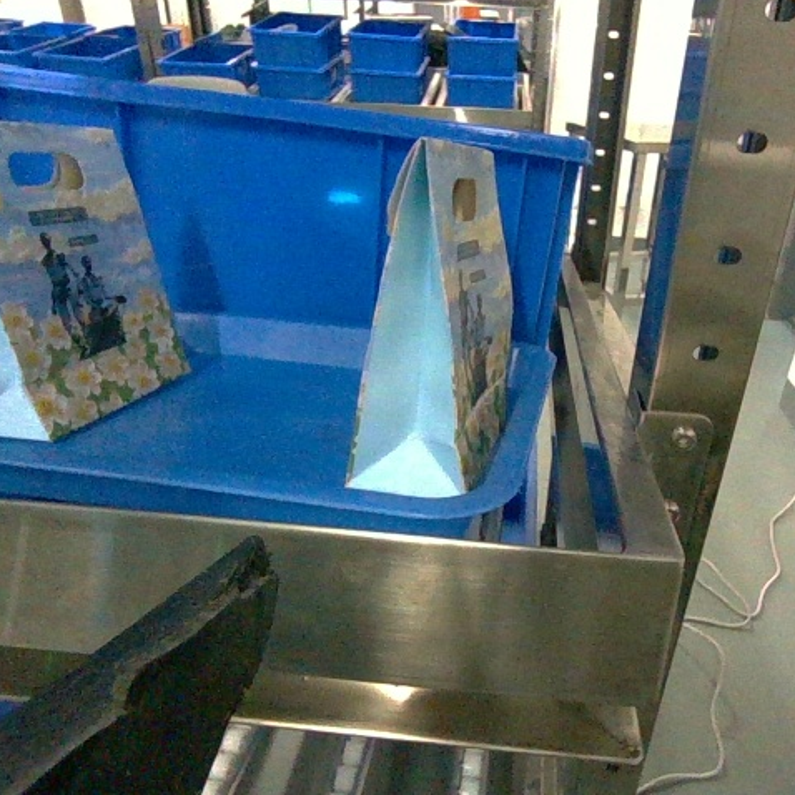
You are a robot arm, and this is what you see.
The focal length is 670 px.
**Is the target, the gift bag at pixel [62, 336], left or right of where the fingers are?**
Left.

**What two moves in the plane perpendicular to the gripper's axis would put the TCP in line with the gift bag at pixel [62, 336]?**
Left: 9.3 in, down: 2.8 in.

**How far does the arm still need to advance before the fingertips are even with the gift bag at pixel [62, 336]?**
9.3 in.

